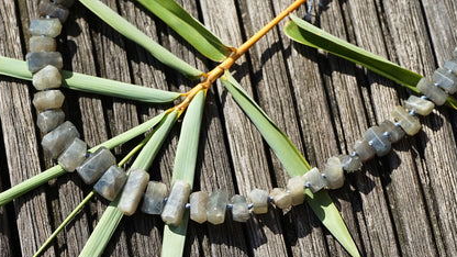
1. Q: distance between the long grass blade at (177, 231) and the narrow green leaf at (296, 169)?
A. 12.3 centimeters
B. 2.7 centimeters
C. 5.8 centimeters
C
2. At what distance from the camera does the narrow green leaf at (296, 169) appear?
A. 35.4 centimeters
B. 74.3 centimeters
A
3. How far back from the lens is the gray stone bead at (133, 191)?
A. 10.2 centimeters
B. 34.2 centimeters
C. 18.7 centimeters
B
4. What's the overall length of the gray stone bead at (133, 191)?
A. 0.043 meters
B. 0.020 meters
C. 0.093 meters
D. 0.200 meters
B
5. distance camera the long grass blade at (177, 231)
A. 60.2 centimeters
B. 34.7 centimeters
B
